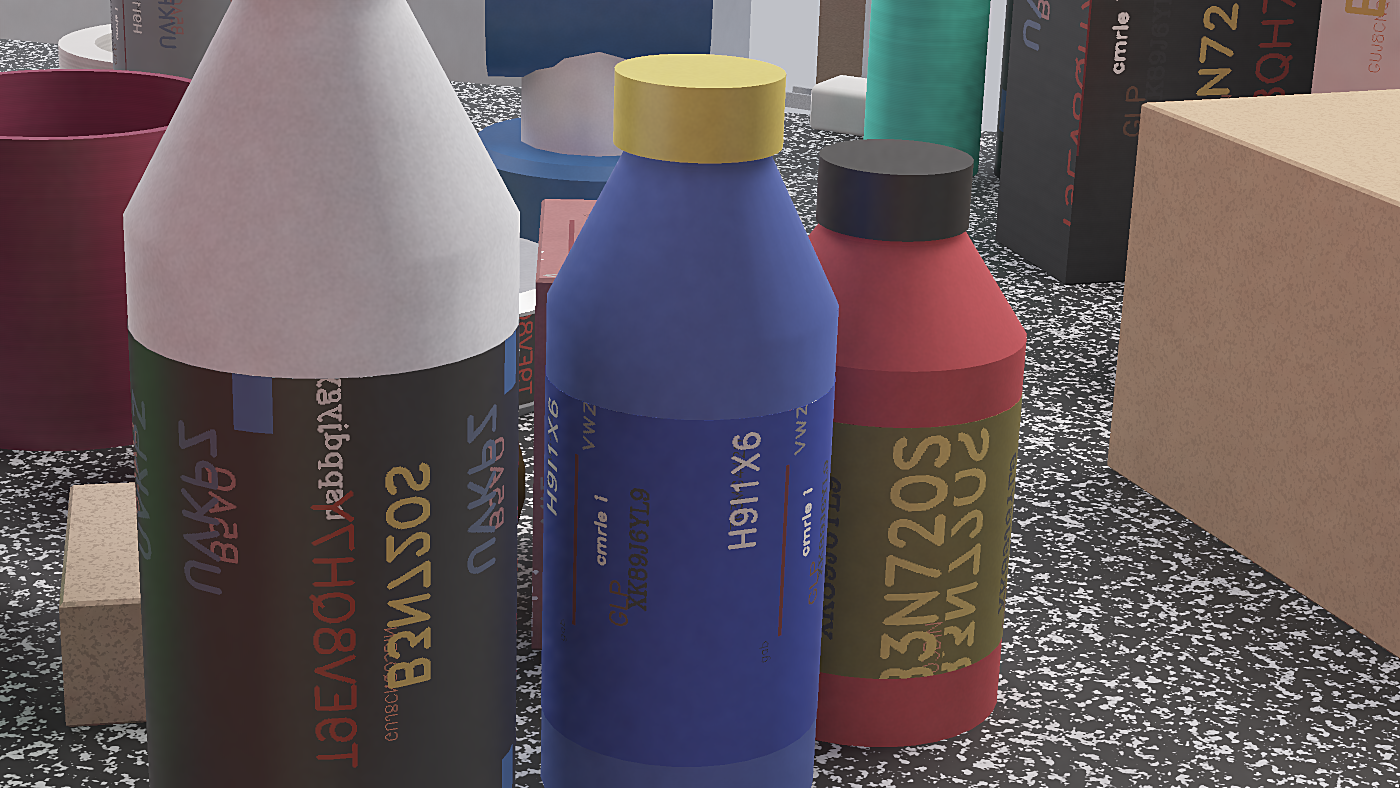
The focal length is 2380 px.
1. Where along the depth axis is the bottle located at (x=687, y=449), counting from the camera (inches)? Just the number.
16.1
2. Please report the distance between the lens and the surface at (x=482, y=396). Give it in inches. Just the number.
14.6
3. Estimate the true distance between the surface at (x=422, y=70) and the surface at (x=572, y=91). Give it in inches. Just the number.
16.6
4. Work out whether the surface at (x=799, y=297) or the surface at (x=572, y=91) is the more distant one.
surface at (x=572, y=91)
